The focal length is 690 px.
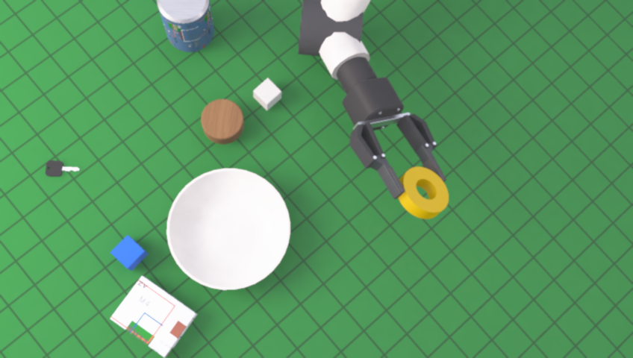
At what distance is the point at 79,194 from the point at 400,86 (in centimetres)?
51.9

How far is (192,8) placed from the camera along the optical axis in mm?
980

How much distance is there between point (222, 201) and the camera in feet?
3.371

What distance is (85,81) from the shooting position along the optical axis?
3.470 feet

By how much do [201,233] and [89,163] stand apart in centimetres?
20.1

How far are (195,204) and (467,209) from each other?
0.412 metres

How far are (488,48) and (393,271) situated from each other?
39.8 centimetres

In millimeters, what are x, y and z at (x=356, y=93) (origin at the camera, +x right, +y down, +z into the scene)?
(55, -119, 955)

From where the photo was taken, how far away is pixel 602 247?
1061 mm

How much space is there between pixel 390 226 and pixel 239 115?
0.924ft

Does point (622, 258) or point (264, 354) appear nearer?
point (264, 354)

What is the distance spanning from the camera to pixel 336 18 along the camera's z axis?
985 mm

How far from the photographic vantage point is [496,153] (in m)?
1.082

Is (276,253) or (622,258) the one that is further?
(622,258)

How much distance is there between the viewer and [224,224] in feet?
3.348

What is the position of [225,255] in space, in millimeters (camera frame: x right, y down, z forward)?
(-134, 112, 1010)

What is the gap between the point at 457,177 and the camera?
3.505 ft

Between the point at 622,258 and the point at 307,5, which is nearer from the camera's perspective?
the point at 307,5

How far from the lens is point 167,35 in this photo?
3.478 ft

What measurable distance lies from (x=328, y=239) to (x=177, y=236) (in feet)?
0.727

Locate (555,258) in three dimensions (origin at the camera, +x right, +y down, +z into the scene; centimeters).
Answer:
(36.6, 12.1, 105.2)
